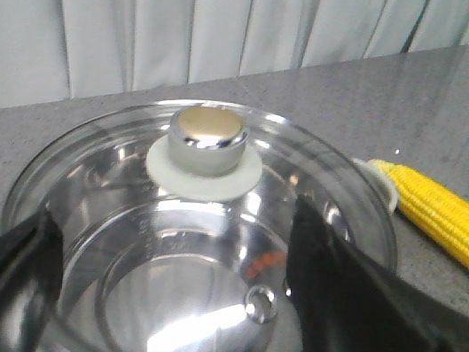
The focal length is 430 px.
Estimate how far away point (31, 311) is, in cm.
9.3
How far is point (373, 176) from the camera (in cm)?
33.2
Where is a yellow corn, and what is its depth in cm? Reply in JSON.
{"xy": [434, 208], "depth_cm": 43.4}
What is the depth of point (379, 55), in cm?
84.7
